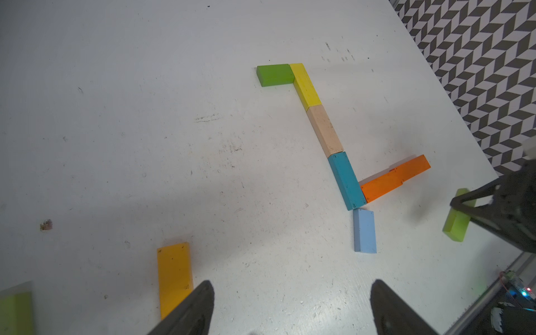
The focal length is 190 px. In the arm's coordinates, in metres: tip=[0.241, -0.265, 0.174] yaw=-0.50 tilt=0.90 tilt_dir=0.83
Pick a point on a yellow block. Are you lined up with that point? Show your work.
Yellow block: pixel (176, 282)
Going straight down, the gripper lands at: (246, 271)
Offset right in the picture ≈ -0.076 m
Offset up in the picture ≈ -0.007 m
Picture right, in the arm's axes = (cos(yaw), sin(yaw)) = (cos(-0.50), sin(-0.50)) = (0.878, -0.479)
Picture up, in the arm's axes = (-sin(yaw), cos(yaw)) = (0.479, 0.878)
Move = offset right × picture right + offset up × picture up = -0.076 × (0.878, -0.479) + (-0.007) × (0.479, 0.878) = (-0.070, 0.030) m
New position = tip + move = (0.241, -0.265) + (-0.070, 0.030) = (0.171, -0.235) m
Length of the move = √((-0.070)² + 0.030²) = 0.076 m
Lined up (within 0.02 m)? 0.076 ≥ 0.02, so no
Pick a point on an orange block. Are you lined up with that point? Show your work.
Orange block: pixel (388, 182)
Going straight down, the gripper lands at: (246, 271)
Offset right in the picture ≈ 0.236 m
Offset up in the picture ≈ 0.132 m
Picture right, in the arm's axes = (cos(yaw), sin(yaw)) = (cos(-0.50), sin(-0.50)) = (0.878, -0.479)
Picture up, in the arm's axes = (-sin(yaw), cos(yaw)) = (0.479, 0.878)
Move = offset right × picture right + offset up × picture up = 0.236 × (0.878, -0.479) + 0.132 × (0.479, 0.878) = (0.270, 0.003) m
New position = tip + move = (0.241, -0.265) + (0.270, 0.003) = (0.511, -0.262) m
Length of the move = √(0.270² + 0.003²) = 0.270 m
Lined up (within 0.02 m)? 0.270 ≥ 0.02, so no
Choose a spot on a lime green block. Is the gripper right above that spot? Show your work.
Lime green block: pixel (456, 224)
Going straight down, the gripper lands at: (246, 271)
Offset right in the picture ≈ 0.270 m
Offset up in the picture ≈ 0.054 m
Picture right, in the arm's axes = (cos(yaw), sin(yaw)) = (cos(-0.50), sin(-0.50)) = (0.878, -0.479)
Picture up, in the arm's axes = (-sin(yaw), cos(yaw)) = (0.479, 0.878)
Move = offset right × picture right + offset up × picture up = 0.270 × (0.878, -0.479) + 0.054 × (0.479, 0.878) = (0.263, -0.082) m
New position = tip + move = (0.241, -0.265) + (0.263, -0.082) = (0.504, -0.347) m
Length of the move = √(0.263² + (-0.082)²) = 0.275 m
Lined up (within 0.02 m)? 0.275 ≥ 0.02, so no
